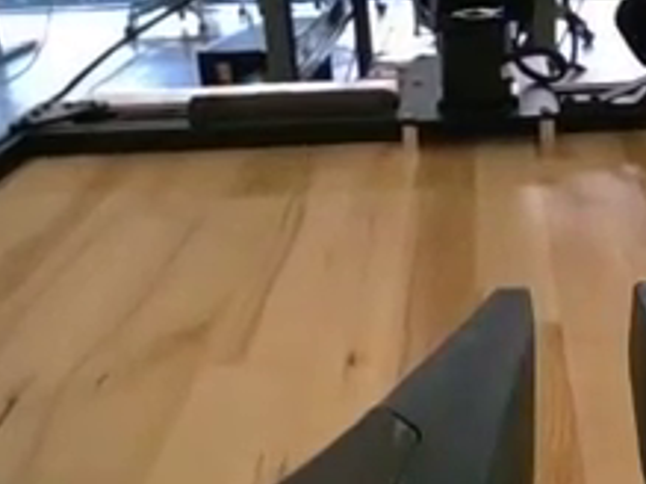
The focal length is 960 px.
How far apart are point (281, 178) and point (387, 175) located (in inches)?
3.09

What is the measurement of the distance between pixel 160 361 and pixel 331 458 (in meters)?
0.444

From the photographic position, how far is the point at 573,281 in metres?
0.521

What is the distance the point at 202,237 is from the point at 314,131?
0.186 m

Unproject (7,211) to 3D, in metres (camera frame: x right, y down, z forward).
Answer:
(-0.215, -0.024, 0.721)

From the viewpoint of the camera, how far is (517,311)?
0.317ft

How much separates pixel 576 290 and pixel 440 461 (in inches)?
18.33

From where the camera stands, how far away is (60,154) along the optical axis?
2.702ft

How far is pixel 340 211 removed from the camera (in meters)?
0.654

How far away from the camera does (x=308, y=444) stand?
42.4cm

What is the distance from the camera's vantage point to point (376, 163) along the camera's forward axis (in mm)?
731

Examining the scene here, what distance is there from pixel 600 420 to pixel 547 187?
272 mm

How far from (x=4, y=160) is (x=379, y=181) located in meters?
0.303

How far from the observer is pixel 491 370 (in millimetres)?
82

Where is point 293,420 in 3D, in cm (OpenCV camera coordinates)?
(-1.1, 7.8, 44.1)

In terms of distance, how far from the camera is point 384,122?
774 mm

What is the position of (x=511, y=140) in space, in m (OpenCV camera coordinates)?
(0.150, -0.080, 0.741)

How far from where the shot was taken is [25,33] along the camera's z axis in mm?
4545
